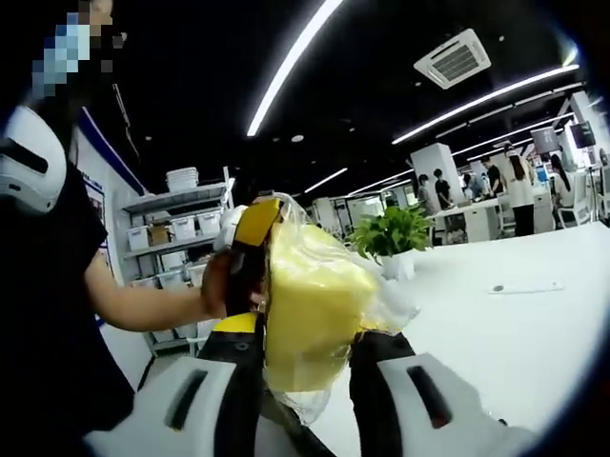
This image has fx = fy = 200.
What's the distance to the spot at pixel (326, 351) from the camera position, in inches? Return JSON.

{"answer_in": 3.2}

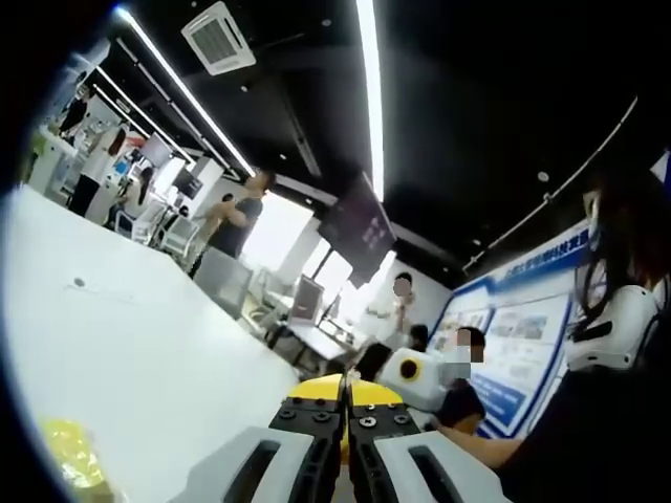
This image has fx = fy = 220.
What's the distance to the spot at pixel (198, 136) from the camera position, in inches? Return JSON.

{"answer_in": 147.4}

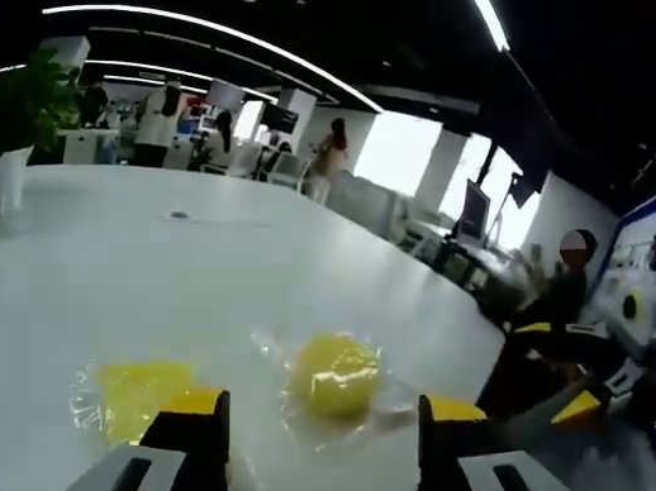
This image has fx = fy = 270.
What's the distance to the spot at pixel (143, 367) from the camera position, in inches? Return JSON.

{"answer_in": 5.2}

